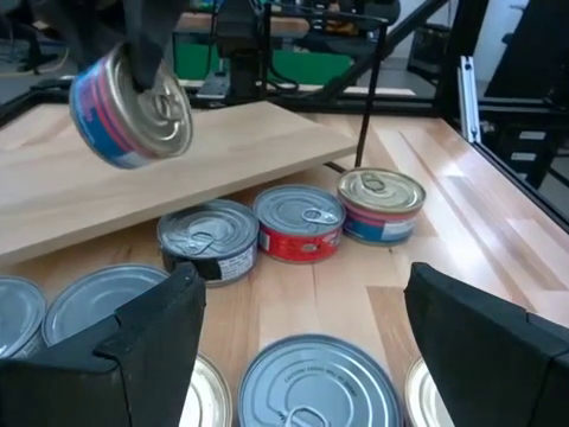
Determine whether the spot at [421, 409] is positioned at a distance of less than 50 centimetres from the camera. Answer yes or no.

yes

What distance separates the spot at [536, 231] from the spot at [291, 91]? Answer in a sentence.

The actual distance between the spot at [536, 231] and the spot at [291, 91] is close to 48 centimetres.

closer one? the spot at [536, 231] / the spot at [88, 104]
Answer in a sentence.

Of the spot at [536, 231] and the spot at [88, 104], the one in front from the camera's view is the spot at [88, 104].

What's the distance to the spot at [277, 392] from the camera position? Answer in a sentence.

The distance from the camera to the spot at [277, 392] comes out to 20 centimetres.

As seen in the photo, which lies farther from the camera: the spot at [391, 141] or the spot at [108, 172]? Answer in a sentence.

Measured from the camera, the farther of the spot at [391, 141] and the spot at [108, 172] is the spot at [391, 141].

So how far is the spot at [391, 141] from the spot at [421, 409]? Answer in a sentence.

Measured in 3D, the distance from the spot at [391, 141] to the spot at [421, 409] is 47 centimetres.

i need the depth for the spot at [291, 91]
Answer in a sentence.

The distance from the camera to the spot at [291, 91] comes out to 73 centimetres.

